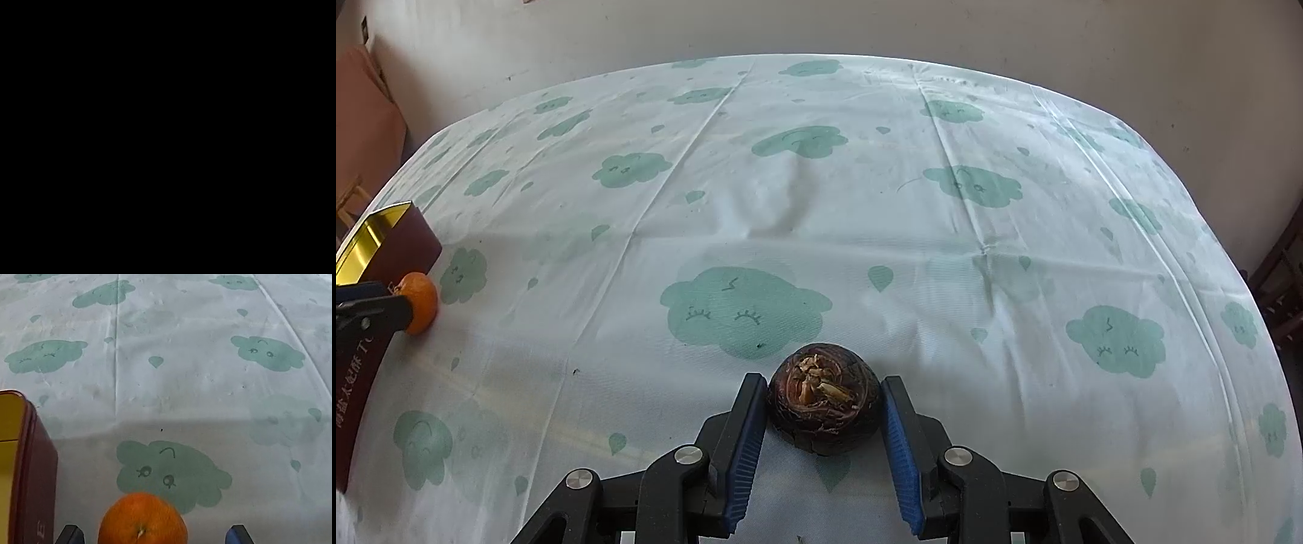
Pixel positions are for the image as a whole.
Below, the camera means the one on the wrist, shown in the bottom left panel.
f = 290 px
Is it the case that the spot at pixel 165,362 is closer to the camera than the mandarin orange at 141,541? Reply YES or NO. NO
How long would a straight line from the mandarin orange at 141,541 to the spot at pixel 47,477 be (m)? It comes to 0.064 m.
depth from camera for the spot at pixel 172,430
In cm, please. That's 18.0 cm.
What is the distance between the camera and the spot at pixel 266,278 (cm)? It's roughly 33.6 cm from the lens.
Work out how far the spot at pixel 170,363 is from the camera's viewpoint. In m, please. The camera is 0.219 m from the spot at pixel 170,363.
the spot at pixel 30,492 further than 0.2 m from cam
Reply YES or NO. NO
